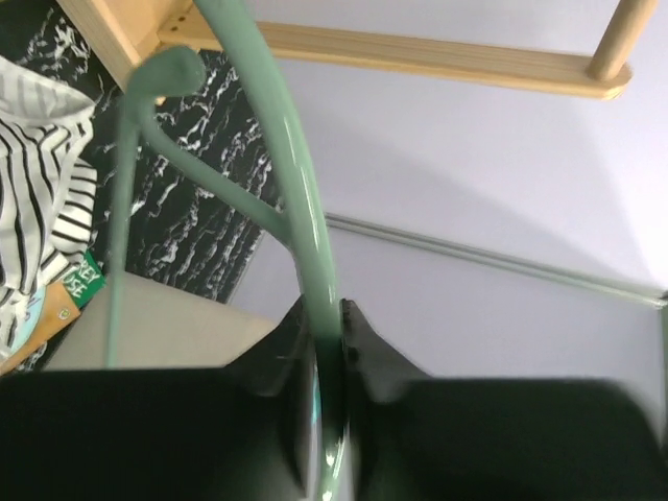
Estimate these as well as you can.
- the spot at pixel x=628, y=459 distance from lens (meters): 0.030
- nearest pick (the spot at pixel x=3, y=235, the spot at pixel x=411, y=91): spot at pixel x=3, y=235
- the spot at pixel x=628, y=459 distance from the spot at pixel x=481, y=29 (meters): 0.645
